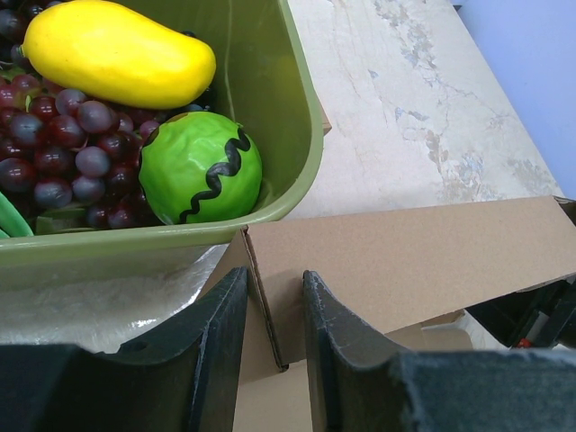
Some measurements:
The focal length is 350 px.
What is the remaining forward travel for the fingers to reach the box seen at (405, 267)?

1.5 cm

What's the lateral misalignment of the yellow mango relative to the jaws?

left 11.7 cm

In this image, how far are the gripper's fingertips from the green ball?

9.0 cm

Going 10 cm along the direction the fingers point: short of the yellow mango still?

yes

